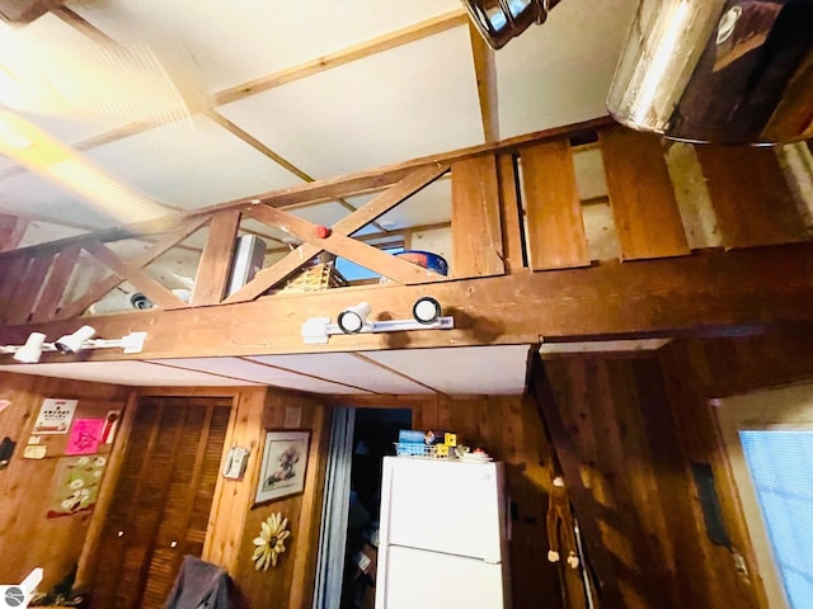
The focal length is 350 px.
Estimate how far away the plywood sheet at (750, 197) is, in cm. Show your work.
Opposite edges: (738, 146), (767, 246)
Physical size ≈ 26.9 cm
Apparent size = √((767 - 738)² + (246 - 146)²) = 104 px
Distance from the camera = focal length · physical size / apparent size = 350 · 26.9 / 104 = 90.5 cm
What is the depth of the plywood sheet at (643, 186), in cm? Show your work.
Opposite edges: (626, 128), (655, 258)
Physical size ≈ 38.2 cm
Apparent size = √((655 - 626)² + (258 - 128)²) = 133 px
Distance from the camera = focal length · physical size / apparent size = 350 · 38.2 / 133 = 100.5 cm
